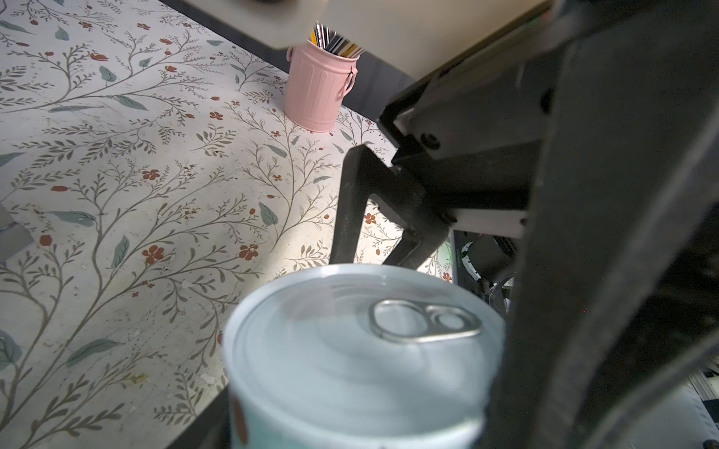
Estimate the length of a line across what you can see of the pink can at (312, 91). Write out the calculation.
Actual size ≈ 11.0 cm
Edge pixels: (301, 126), (326, 51)
Apparent size = sqrt((326 - 301)^2 + (126 - 51)^2) = 79 px
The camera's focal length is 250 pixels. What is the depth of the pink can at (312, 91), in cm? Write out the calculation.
Depth = focal length * actual size / apparent size = 250 * 11.0 / 79 = 34.8 cm
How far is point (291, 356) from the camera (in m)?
0.062
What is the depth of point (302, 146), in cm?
38.4
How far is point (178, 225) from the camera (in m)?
0.241
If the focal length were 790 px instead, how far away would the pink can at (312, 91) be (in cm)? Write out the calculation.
Depth = focal length * actual size / apparent size = 790 * 11.0 / 79 = 110.0 cm
